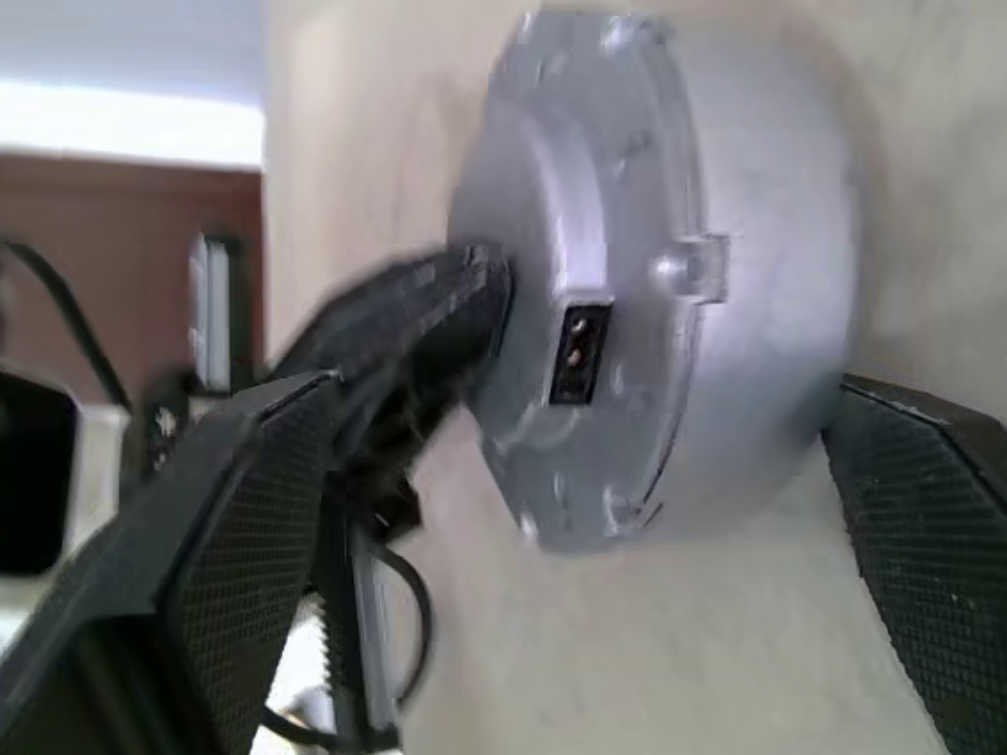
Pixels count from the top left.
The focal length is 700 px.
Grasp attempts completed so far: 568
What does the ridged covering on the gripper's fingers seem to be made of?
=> Black rubber or plastic
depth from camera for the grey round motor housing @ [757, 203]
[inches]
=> 3.2
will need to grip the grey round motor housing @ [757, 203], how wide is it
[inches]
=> 2.0
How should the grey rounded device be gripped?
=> Hold it gently by its smooth outer sides and keep clear of the small socket on its face.
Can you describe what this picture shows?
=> A grey, rounded device with a small black socket on its face sits against a pale surface, with black gripper fingers on either side and dark cables and equipment to the left.
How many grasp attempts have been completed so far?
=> So far, 568 grasp attempts have been completed.
